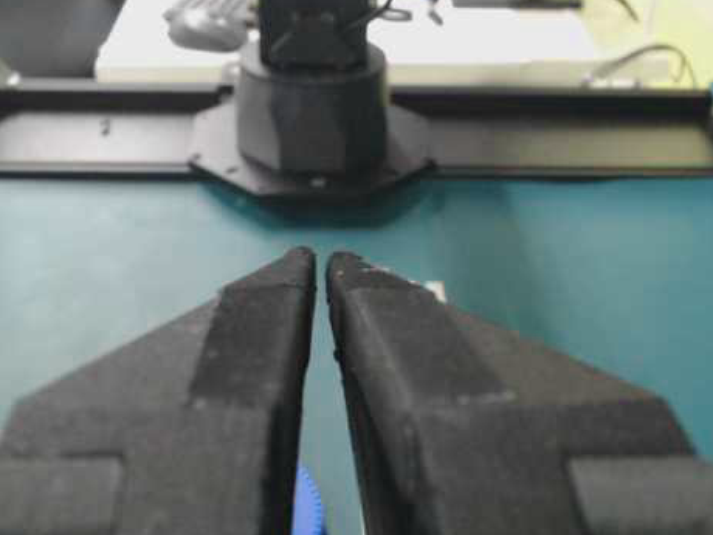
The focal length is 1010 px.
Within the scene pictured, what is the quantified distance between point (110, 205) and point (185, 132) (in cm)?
14.3

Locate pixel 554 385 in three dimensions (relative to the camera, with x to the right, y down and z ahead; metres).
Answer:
(0.018, 0.011, 0.095)

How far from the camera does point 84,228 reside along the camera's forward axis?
30.11 inches

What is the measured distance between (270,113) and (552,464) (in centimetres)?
71.4

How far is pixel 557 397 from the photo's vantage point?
9.2cm

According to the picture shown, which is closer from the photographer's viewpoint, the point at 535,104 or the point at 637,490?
the point at 637,490

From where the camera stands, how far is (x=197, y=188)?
32.46 inches

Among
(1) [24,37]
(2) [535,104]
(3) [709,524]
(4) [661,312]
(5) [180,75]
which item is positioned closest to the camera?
(3) [709,524]

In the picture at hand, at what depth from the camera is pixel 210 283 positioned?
70.5 centimetres

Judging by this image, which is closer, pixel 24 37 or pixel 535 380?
pixel 535 380

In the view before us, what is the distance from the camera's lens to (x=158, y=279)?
2.316 ft

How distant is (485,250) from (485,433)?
26.46 inches

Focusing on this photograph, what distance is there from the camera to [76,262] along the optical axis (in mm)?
723

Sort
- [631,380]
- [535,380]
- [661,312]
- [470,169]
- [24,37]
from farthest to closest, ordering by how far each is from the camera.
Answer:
[24,37] > [470,169] > [661,312] > [631,380] > [535,380]

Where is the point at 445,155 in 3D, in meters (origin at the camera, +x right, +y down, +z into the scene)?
(0.078, -0.098, 0.885)

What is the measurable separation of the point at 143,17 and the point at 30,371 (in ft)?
2.35

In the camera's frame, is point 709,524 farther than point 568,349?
No

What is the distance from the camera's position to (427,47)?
1148mm

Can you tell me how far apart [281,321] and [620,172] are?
785mm

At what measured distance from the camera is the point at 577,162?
879mm

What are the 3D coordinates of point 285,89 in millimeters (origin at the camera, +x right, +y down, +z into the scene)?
(-53, -135, 758)

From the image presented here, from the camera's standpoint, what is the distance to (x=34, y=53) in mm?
1724
